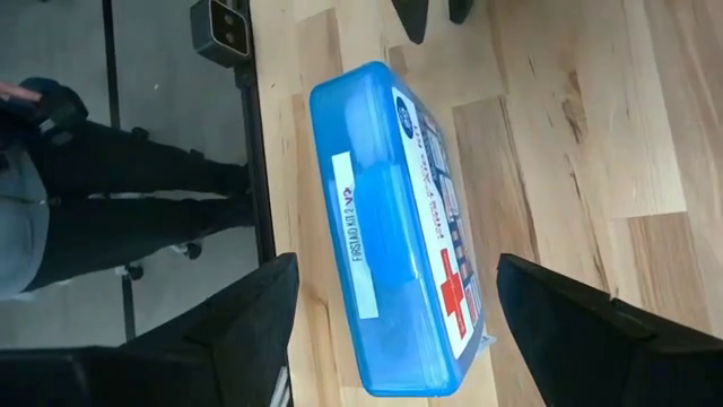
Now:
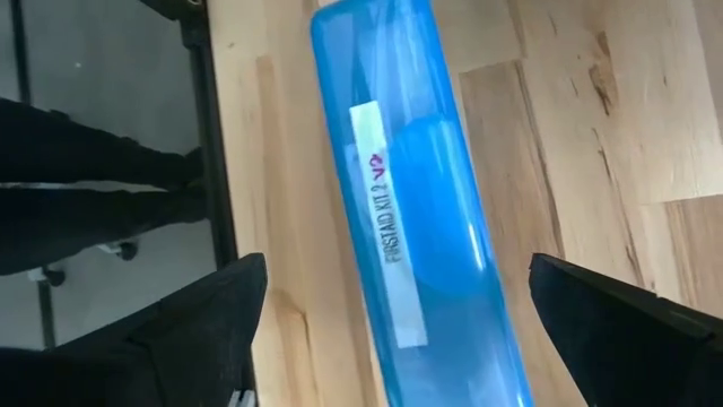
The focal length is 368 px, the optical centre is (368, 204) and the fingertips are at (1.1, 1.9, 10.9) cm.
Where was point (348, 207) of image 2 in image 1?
[331, 223]
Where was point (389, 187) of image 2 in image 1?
[354, 210]
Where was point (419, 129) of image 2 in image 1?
[375, 171]
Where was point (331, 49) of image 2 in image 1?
[321, 114]
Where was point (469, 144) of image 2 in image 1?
[460, 166]
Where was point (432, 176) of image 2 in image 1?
[382, 203]
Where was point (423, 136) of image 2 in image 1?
[377, 175]
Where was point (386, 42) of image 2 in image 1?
[358, 108]
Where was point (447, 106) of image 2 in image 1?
[396, 155]
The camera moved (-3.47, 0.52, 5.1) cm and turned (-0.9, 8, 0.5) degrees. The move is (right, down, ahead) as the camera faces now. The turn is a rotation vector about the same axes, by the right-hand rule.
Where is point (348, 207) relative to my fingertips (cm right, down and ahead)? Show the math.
Match in image 1: (331, 223)
Lens distortion: small
Without the rotation = (331, 223) rotated by (0.9, -8, -0.5) degrees = (278, 218)
Disparity in x = 278 − 348 = -70 px
Pixels from centre = 278 − 368 = -90 px
Depth = (focal length × move right − pixels from centre × move ahead) ÷ disparity = (368 × (-3.47) − (-90) × 5.1) ÷ (-70) = (-1276.96 − (-459)) ÷ (-70) = -817.96 ÷ (-70) = 11.7 cm
Right of the camera = (x − centre x) × depth ÷ focal length = (348 − 368) × 11.7 ÷ 368 = -0.6 cm
Down from the camera = (y − centre y) × depth ÷ focal length = (207 − 204) × 11.7 ÷ 368 = 0.1 cm
From the fingertips = (right, down, depth) − fingertips = (-0.6, 0.1, 11.7) − (1.1, 1.9, 10.9) = (-1.7, -1.8, 0.8) cm
Between the fingers? maybe
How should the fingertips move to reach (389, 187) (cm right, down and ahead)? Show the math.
Match in image 1: (354, 210)
Lens distortion: small
Without the rotation = (354, 210) rotated by (0.9, -8, -0.5) degrees = (302, 205)
Disparity in x = 302 − 389 = -87 px
Pixels from centre = 302 − 368 = -66 px
Depth = (focal length × move right − pixels from centre × move ahead) ÷ disparity = (368 × (-3.47) − (-66) × 5.1) ÷ (-87) = (-1276.96 − (-336.6)) ÷ (-87) = -940.36 ÷ (-87) = 10.8 cm
Right of the camera = (x − centre x) × depth ÷ focal length = (389 − 368) × 10.8 ÷ 368 = 0.6 cm
Down from the camera = (y − centre y) × depth ÷ focal length = (187 − 204) × 10.8 ÷ 368 = -0.5 cm
From the fingertips = (right, down, depth) − fingertips = (0.6, -0.5, 10.8) − (1.1, 1.9, 10.9) = (-0.5, -2.4, -0.1) cm
Between the fingers? no
